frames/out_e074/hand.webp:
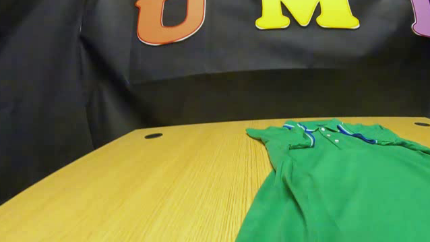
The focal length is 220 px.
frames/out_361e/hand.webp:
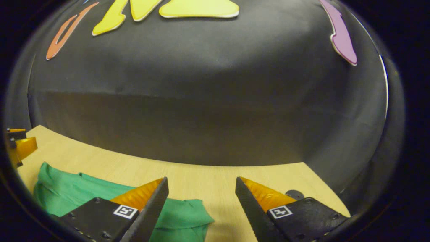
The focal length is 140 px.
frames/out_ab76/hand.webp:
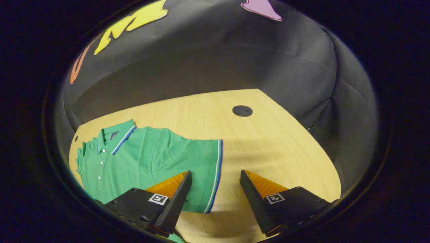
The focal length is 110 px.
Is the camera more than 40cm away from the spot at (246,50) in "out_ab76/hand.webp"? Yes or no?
No.
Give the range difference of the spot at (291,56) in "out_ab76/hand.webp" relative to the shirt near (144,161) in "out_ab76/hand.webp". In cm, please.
7.5cm.
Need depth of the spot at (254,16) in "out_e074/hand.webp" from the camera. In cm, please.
65.9cm.
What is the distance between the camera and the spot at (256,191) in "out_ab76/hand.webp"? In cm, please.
8.2cm.
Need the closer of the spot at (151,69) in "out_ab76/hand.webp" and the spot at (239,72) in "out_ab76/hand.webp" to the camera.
The spot at (151,69) in "out_ab76/hand.webp".
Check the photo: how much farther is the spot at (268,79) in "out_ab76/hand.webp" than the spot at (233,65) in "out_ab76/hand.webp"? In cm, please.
4.4cm.
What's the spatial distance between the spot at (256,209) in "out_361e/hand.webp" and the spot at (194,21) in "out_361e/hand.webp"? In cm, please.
28.0cm.
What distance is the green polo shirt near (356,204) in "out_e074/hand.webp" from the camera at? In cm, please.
17.7cm.
